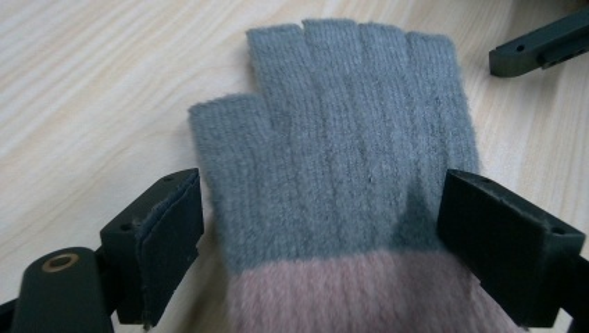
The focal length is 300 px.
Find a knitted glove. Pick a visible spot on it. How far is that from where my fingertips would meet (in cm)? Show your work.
Where the fingertips would meet: pixel (320, 186), depth: about 11.4 cm
Knitted glove: pixel (328, 151), depth: about 11.7 cm
Forward = object depth - fingertip depth = 11.7 - 11.4 = 0.3 cm
Right of the fingertips: about 0.4 cm
Down from the fingertips: about -1.3 cm
Distance = sqrt(forward^2 + right^2 + down^2) = sqrt(0.3^2 + 0.4^2 + (-1.3)^2) = 1.4 cm
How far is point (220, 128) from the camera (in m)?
0.12
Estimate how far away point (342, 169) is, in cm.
11.5
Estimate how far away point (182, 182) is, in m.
0.08
